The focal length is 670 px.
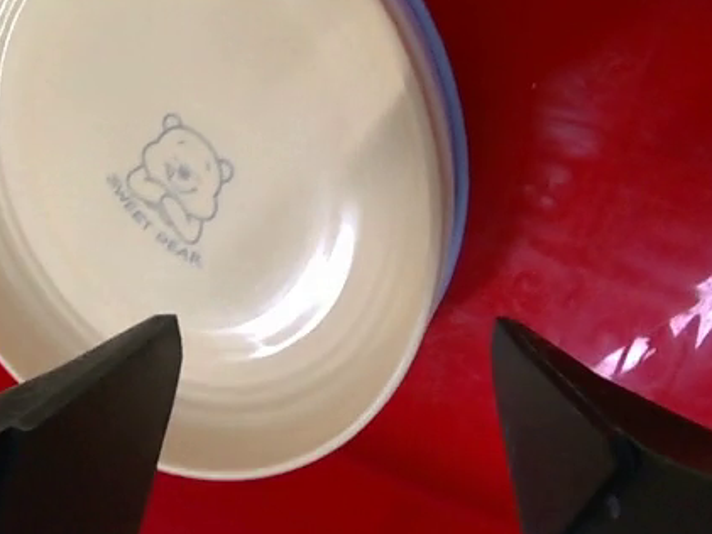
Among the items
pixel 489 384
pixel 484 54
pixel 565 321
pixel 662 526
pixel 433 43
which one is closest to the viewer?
pixel 662 526

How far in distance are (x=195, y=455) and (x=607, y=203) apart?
0.159m

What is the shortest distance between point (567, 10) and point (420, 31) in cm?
4.4

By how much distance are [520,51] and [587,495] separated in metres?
0.139

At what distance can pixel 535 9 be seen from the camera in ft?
0.603

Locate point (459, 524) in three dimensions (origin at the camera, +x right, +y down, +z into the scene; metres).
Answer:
(0.042, 0.105, 0.272)

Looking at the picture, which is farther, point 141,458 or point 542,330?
point 542,330

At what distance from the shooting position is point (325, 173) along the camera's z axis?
0.203 metres

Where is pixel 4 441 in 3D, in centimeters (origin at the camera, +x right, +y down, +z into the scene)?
(-4.2, 2.1, 7.9)

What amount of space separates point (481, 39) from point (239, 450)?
0.502ft

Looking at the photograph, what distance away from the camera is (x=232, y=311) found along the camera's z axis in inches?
9.31

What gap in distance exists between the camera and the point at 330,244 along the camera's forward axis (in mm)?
211

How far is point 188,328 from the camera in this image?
0.241 meters

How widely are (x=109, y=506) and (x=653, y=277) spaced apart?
6.56 inches

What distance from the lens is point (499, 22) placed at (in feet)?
0.620

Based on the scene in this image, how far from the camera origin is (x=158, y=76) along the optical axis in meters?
0.211

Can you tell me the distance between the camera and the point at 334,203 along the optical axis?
0.206 metres

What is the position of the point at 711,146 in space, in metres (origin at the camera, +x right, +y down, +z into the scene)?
(0.098, -0.034, 0.181)

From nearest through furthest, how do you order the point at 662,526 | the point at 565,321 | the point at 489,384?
the point at 662,526 → the point at 565,321 → the point at 489,384

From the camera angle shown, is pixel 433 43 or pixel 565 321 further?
pixel 565 321

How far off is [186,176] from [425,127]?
0.090 metres

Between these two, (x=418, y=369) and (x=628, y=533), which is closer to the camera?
(x=628, y=533)

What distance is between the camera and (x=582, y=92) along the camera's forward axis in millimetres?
188
